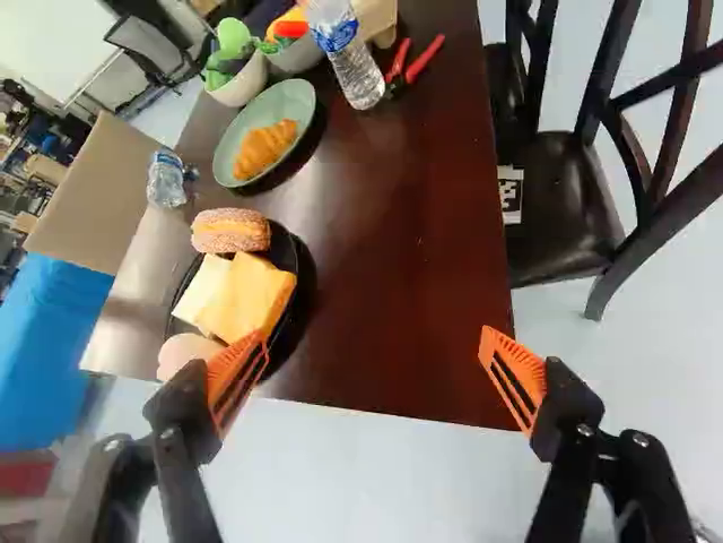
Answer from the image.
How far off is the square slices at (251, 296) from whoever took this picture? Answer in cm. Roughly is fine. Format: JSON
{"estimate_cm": 33}

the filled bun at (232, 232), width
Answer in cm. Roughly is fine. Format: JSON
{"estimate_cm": 6}

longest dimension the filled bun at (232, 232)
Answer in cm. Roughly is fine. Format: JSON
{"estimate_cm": 12}

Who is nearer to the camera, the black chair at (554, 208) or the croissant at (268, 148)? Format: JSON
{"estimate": "croissant"}

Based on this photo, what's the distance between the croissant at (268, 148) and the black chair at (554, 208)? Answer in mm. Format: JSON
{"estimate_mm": 560}

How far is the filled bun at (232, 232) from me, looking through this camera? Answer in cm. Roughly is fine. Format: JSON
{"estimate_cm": 36}

